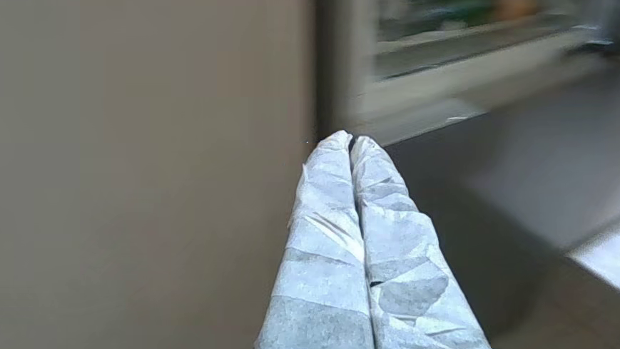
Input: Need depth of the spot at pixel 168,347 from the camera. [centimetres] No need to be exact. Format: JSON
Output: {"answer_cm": 78}
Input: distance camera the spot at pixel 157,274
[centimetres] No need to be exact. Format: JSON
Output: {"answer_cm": 68}
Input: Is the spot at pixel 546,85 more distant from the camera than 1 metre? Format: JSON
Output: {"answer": false}
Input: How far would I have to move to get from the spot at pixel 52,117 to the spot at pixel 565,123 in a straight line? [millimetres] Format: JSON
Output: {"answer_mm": 791}
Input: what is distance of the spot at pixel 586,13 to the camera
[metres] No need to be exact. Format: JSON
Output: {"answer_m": 0.80}
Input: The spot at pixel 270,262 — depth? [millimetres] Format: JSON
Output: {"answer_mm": 780}
